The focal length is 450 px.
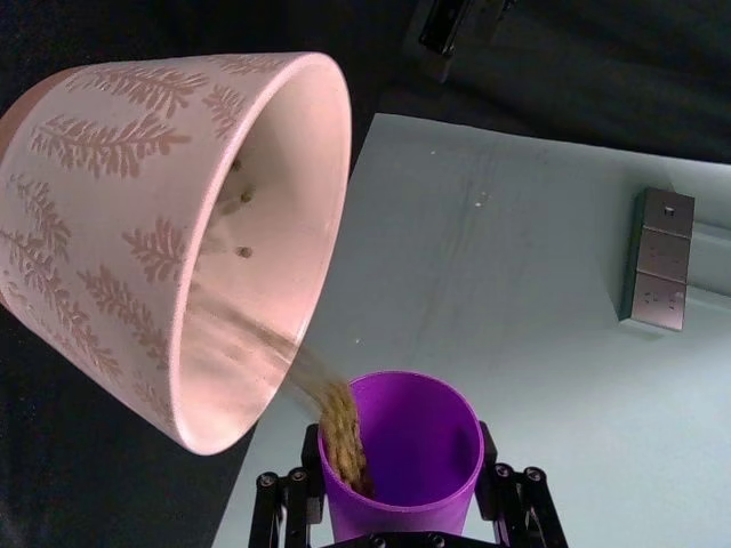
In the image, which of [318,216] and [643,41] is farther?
[643,41]

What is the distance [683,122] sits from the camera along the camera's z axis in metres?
0.795

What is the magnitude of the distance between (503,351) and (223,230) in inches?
25.91

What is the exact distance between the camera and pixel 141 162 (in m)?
0.100

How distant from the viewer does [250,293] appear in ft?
0.688

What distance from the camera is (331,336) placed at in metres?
0.793

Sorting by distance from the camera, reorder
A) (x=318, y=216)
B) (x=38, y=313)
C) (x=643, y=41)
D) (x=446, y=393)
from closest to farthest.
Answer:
1. (x=38, y=313)
2. (x=446, y=393)
3. (x=318, y=216)
4. (x=643, y=41)

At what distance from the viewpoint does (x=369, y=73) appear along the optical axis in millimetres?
484

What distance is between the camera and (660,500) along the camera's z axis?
693 mm

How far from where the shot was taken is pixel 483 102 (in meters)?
0.824

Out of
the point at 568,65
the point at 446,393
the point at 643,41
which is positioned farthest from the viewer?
the point at 568,65

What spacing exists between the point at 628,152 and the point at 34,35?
39.42 inches

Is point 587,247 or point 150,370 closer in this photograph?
point 150,370

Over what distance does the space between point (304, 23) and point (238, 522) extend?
0.712m

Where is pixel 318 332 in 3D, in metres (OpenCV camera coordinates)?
(-0.082, 0.103, 0.796)

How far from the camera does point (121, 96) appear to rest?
11.2cm

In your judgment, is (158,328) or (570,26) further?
(570,26)

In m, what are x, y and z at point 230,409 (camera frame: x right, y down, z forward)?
(-0.049, 0.049, 0.163)

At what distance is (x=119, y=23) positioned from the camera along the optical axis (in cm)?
16.4

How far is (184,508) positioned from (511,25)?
0.841 metres

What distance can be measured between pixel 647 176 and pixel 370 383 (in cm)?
93.1

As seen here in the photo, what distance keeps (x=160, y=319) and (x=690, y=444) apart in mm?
882

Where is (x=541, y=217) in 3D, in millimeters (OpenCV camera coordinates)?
(336, -109, 852)
